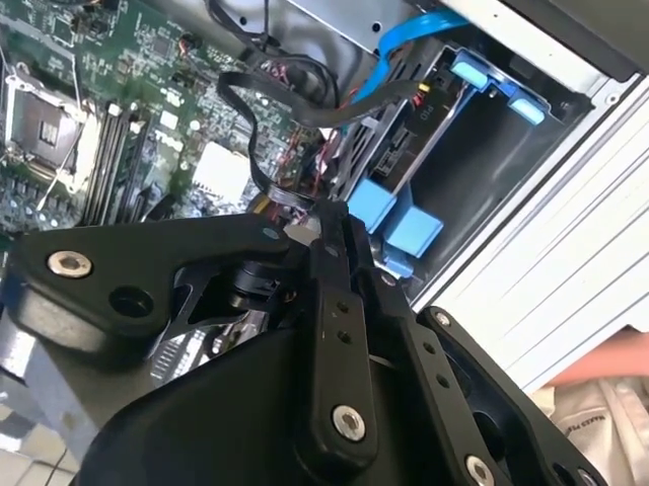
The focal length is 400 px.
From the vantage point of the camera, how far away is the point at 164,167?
37.2 cm

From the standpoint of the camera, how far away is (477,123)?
0.904 ft

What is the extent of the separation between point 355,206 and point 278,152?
0.156 meters

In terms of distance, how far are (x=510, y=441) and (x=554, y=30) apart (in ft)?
0.495

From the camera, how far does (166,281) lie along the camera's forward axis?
0.264 feet

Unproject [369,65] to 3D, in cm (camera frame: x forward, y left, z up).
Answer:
(31.7, -3.7, 14.0)

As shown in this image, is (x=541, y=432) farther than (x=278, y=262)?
No

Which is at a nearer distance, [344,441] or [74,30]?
[344,441]

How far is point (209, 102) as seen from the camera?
337 mm

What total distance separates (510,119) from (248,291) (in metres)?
0.201

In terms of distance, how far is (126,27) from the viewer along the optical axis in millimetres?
316

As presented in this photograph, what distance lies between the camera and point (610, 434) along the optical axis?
540 mm

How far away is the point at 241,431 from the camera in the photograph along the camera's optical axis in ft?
0.213

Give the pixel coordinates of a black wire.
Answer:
(254, 144)

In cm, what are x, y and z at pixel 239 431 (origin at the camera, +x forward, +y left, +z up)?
(6.5, 1.4, -3.1)

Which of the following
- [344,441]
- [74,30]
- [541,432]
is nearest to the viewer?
[344,441]

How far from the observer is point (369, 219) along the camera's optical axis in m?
0.222

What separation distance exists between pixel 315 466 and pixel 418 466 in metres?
0.022
